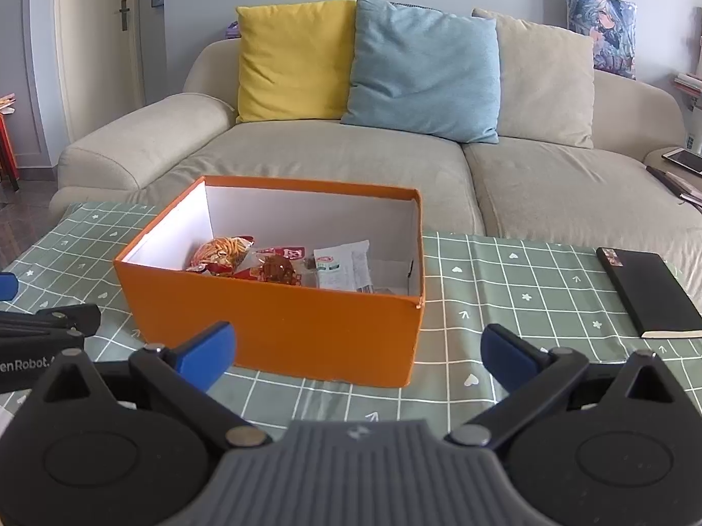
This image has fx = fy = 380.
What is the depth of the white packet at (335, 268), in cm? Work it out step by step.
Real span ~ 5.5 cm
Endpoints: (317, 270), (368, 266)
Apparent span = sqrt((368 - 317)**2 + (270 - 266)**2) = 51 px
Distance = focal length * real span / apparent span = 380 * 5.5 / 51 = 41.0 cm
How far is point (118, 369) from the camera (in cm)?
7.6
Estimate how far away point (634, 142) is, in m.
1.108
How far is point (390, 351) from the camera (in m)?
0.324
